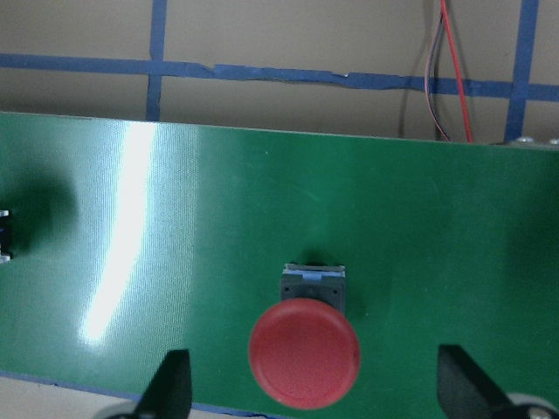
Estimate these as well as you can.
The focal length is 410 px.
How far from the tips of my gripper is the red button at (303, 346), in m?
0.006 m

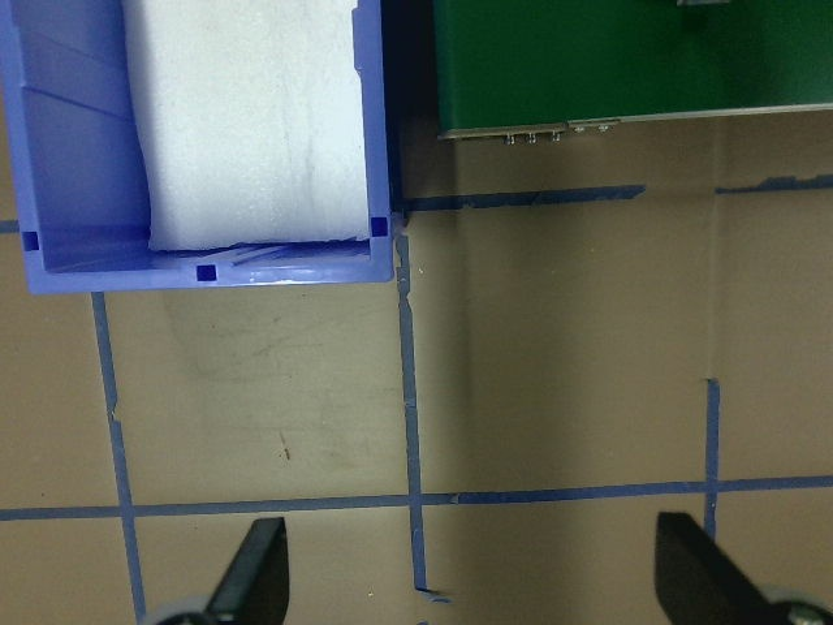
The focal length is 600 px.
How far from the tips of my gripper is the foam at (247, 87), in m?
0.356 m

